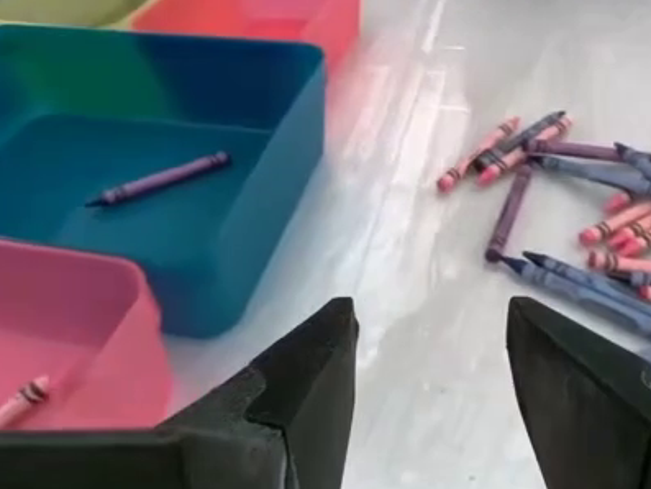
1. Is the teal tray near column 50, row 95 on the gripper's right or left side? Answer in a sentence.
To bring the tool in line with the teal tray near column 50, row 95, nudge it left.
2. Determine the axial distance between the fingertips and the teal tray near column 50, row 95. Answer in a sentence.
The gripper's remaining advance to be level with the teal tray near column 50, row 95 is 32.6 cm.
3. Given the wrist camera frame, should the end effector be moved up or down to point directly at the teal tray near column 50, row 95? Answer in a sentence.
Going by the hand-eye camera, the hand must shift toward the teal tray near column 50, row 95 up.
